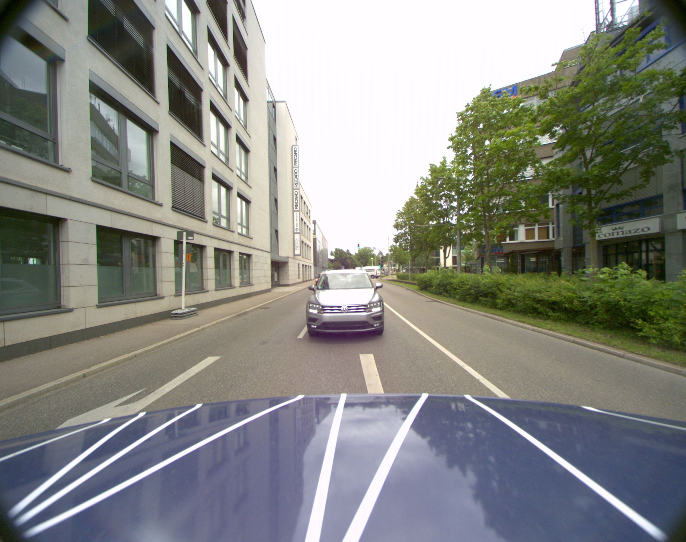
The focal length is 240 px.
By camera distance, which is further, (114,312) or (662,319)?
(114,312)

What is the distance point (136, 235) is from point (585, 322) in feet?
39.8

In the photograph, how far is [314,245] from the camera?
54.7m

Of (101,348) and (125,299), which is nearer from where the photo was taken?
(101,348)

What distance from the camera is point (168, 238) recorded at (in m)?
8.43

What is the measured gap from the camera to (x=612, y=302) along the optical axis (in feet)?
15.8

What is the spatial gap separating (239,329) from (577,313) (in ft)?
30.1

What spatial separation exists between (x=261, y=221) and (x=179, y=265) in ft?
33.6

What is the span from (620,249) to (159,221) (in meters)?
29.1

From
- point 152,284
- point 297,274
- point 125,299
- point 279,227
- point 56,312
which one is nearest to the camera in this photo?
point 56,312

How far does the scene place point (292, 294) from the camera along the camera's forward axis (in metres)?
19.1

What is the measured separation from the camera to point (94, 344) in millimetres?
5835

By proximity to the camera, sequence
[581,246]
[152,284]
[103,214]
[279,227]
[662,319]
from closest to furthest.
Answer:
[662,319] → [103,214] → [152,284] → [581,246] → [279,227]

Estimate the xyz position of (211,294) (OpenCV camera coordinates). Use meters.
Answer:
(-6.09, 0.97, 11.07)

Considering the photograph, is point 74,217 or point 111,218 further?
point 111,218

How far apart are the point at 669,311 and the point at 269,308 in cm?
1225

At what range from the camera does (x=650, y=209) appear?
1210 centimetres

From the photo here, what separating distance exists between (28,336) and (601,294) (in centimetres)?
1203

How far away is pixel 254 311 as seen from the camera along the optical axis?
1101cm

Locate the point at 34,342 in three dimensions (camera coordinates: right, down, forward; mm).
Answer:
(-6095, 1339, 4730)

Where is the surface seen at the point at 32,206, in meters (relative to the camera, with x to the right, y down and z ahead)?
(-6.15, -1.32, 4.75)

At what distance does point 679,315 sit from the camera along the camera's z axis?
4.19 meters

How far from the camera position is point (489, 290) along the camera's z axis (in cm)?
891
